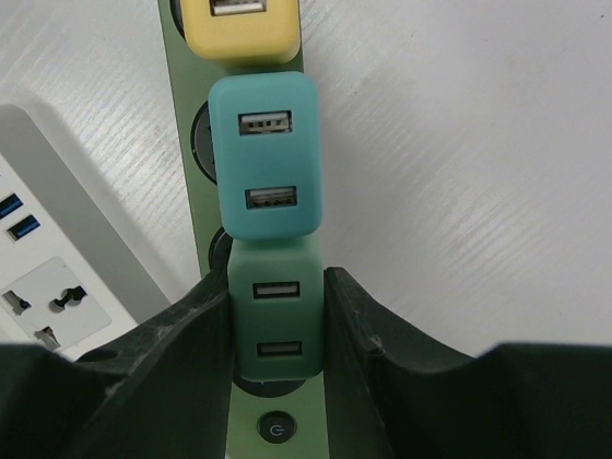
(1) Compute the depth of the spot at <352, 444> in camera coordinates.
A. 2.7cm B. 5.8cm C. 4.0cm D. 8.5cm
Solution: D
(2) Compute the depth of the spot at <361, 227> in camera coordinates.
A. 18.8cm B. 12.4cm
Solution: A
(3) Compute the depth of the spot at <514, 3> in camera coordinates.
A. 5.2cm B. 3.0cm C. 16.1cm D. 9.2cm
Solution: C
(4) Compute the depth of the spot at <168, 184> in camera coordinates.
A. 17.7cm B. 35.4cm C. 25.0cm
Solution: A
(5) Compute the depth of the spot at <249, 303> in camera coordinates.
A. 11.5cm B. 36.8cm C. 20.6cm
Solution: A
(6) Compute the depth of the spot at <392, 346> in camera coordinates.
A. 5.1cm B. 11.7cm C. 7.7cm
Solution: C
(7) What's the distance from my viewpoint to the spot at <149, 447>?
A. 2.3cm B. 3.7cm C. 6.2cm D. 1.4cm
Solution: C
